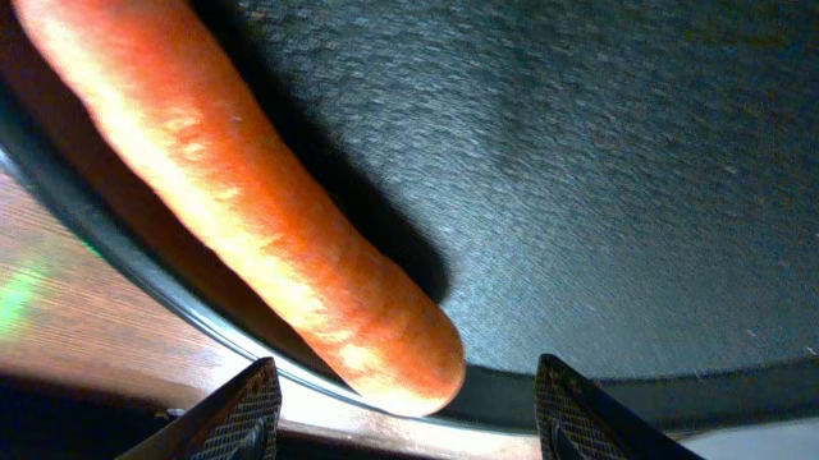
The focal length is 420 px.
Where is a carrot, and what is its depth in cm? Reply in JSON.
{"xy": [132, 51], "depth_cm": 6.4}
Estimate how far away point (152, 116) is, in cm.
6.9
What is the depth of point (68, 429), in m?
0.177
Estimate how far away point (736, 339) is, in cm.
16.0
